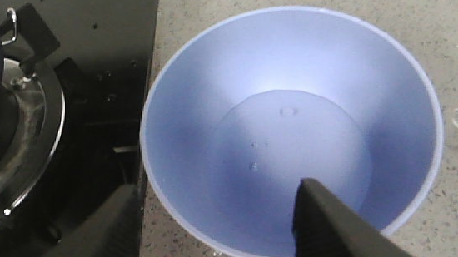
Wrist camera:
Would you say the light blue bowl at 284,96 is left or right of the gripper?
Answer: right
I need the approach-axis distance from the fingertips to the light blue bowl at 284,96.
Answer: 16.8 cm
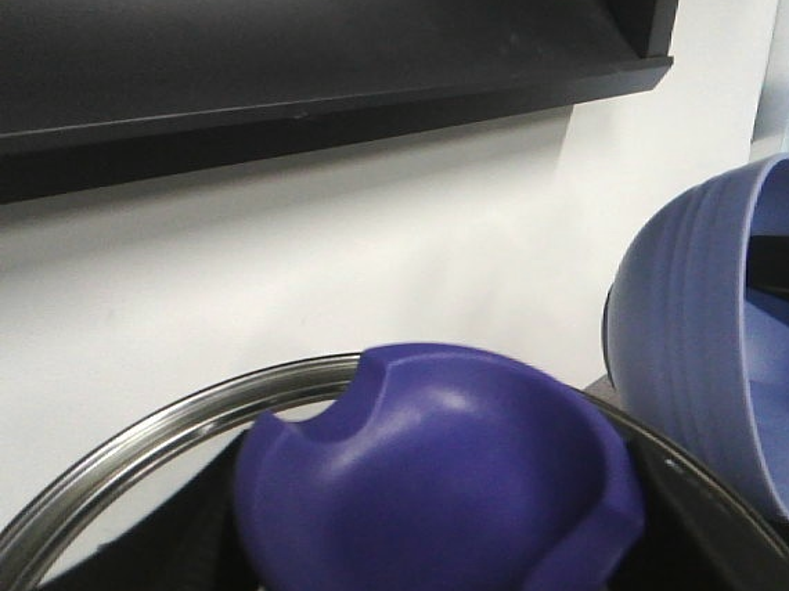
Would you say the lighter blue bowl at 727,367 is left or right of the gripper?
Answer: right
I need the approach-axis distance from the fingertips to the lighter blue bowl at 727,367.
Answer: 10.4 cm
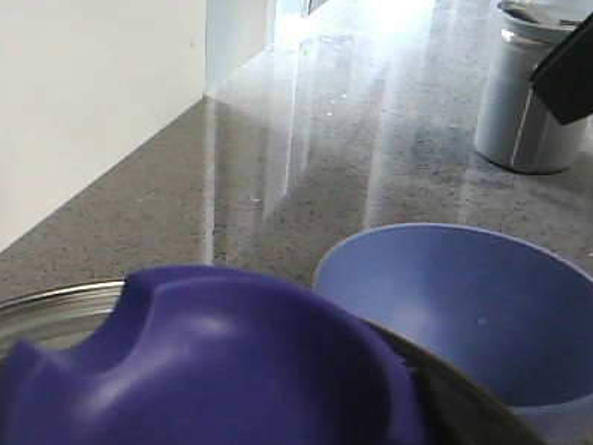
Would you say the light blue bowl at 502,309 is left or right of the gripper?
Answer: right
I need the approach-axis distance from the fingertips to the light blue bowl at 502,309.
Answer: 28.1 cm
